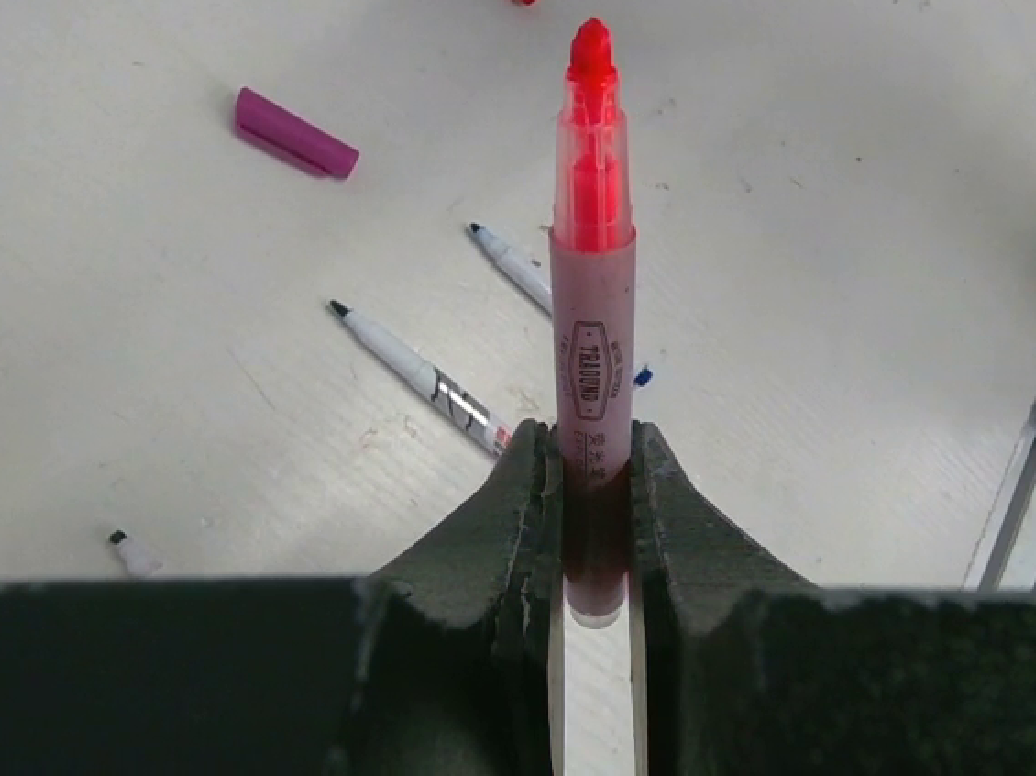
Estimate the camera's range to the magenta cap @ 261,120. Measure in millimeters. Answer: 260 millimeters
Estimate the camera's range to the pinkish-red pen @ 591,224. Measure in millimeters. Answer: 95 millimeters
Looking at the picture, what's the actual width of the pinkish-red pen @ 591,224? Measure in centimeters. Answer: 1.0 centimeters
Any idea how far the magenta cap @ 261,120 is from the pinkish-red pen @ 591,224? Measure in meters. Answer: 0.208 meters
